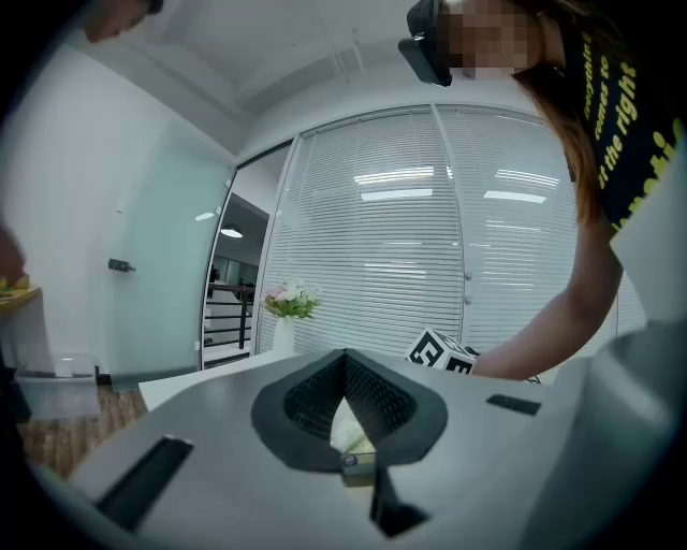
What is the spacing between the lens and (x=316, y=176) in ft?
3.384

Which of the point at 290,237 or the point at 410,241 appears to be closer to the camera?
the point at 410,241

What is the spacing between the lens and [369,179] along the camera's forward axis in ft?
2.860

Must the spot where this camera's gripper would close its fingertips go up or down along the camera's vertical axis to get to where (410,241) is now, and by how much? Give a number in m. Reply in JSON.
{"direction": "up", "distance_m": 0.204}

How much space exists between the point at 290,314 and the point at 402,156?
1.042 metres

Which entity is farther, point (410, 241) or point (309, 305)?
point (410, 241)

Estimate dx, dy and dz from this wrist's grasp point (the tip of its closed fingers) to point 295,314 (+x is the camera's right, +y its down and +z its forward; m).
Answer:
(-0.174, 0.089, 0.429)

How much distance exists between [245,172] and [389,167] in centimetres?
193.1

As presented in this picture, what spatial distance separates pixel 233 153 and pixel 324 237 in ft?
6.407

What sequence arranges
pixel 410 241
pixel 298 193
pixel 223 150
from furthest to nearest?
1. pixel 223 150
2. pixel 298 193
3. pixel 410 241

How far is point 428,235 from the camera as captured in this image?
69.9 cm

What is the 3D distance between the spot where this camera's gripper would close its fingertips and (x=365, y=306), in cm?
65.5

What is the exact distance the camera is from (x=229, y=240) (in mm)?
3336

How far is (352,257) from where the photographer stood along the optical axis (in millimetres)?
821

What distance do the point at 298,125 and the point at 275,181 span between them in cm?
112.2

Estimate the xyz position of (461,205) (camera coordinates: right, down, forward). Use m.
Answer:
(0.563, -0.324, 0.648)

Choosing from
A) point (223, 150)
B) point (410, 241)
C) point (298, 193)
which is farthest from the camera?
point (223, 150)

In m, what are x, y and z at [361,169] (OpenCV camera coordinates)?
(0.109, -0.648, 0.908)

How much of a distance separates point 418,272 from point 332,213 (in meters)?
0.578

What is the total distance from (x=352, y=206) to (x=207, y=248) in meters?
1.586

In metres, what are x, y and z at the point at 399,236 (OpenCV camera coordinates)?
(0.271, -0.175, 0.750)

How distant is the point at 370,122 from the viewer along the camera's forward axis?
3.179 ft

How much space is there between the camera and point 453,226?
0.660m

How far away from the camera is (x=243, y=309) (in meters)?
2.251

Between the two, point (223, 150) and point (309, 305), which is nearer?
point (309, 305)

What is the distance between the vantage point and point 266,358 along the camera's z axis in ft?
2.033

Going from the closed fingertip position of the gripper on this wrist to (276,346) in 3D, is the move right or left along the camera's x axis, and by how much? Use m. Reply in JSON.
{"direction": "left", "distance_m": 0.250}
